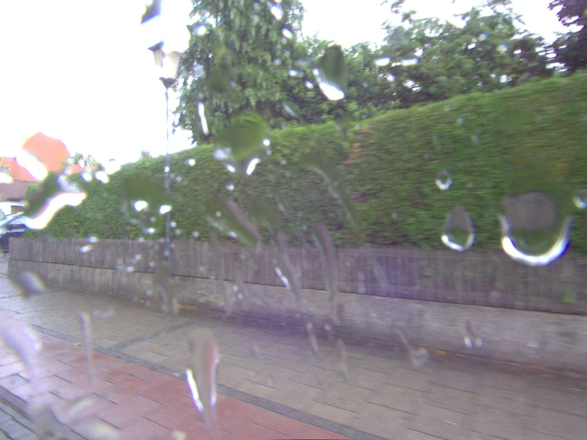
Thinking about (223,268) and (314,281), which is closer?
(314,281)

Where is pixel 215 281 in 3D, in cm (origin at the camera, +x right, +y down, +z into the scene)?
(-120, 92, 560)

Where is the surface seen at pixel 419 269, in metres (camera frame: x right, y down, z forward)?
(1.37, 0.52, 3.84)

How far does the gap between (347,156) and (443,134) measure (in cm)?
110

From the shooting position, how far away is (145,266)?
264 inches

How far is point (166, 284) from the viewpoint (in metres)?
6.05

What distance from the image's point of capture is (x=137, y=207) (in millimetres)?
6919

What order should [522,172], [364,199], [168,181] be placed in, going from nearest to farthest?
[522,172] → [364,199] → [168,181]

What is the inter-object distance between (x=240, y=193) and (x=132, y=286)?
3155 mm

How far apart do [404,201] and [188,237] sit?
12.1ft

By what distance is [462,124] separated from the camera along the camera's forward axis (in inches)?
139

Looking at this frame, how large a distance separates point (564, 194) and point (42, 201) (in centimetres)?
1100

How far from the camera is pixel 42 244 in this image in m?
9.31

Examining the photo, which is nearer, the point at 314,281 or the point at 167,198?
the point at 314,281

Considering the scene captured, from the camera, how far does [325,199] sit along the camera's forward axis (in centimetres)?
441

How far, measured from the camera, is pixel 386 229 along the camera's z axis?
399 cm

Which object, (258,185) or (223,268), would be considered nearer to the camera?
(258,185)

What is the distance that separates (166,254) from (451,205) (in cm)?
457

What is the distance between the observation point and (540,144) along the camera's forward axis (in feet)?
10.3

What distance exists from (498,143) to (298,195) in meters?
2.32

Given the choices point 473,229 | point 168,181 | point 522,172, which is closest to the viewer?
point 522,172

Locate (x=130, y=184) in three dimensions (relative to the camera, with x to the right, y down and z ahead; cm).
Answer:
(-309, -64, 699)

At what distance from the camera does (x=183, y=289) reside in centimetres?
603
